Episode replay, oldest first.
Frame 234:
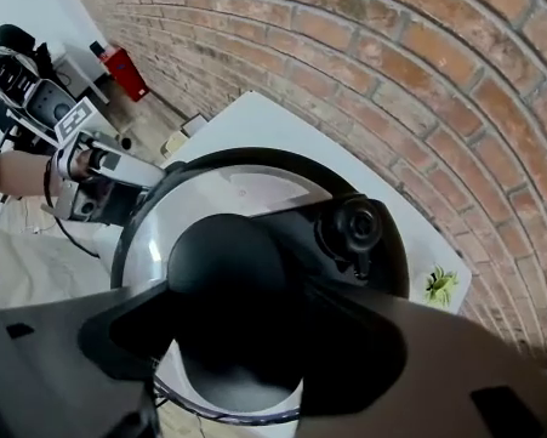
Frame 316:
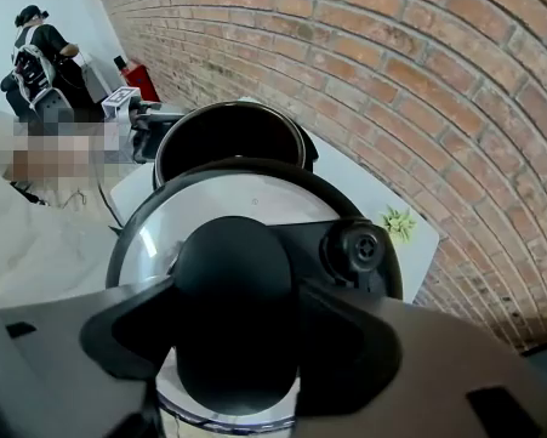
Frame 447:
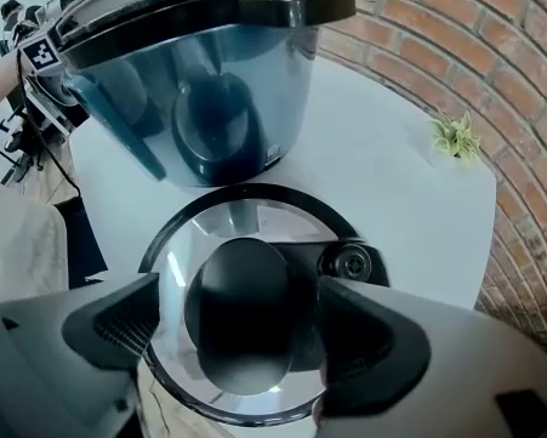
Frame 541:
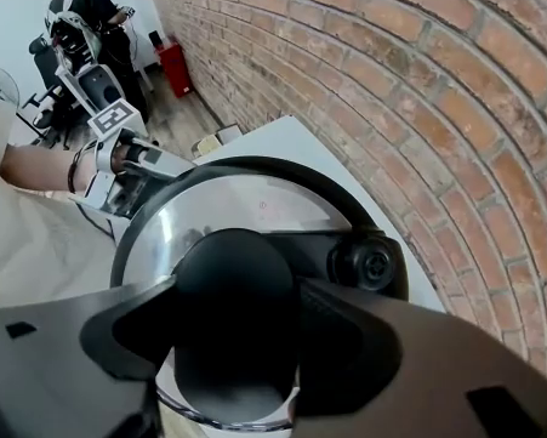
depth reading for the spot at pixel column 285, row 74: 43.8 centimeters
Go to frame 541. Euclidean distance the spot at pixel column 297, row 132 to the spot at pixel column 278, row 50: 24.6 centimeters
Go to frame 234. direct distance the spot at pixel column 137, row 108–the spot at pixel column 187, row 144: 161.2 centimeters
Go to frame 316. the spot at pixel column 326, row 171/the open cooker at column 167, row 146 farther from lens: the spot at pixel column 326, row 171
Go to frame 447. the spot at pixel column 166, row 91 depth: 8.8 centimeters
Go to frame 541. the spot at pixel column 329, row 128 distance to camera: 44.2 centimeters
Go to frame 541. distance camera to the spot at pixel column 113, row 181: 16.8 centimeters
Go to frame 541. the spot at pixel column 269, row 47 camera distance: 40.6 centimeters
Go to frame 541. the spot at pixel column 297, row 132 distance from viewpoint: 48.2 centimeters
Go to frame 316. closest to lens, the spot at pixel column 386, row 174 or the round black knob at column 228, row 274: the round black knob at column 228, row 274
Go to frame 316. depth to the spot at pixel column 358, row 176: 49.8 centimeters
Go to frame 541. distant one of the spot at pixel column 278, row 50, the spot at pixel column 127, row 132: the spot at pixel column 278, row 50
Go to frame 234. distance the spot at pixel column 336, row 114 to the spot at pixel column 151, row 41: 97.2 centimeters
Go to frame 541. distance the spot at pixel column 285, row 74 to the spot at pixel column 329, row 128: 20.5 centimeters
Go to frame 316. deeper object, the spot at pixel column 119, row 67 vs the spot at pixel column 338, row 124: the spot at pixel column 119, row 67
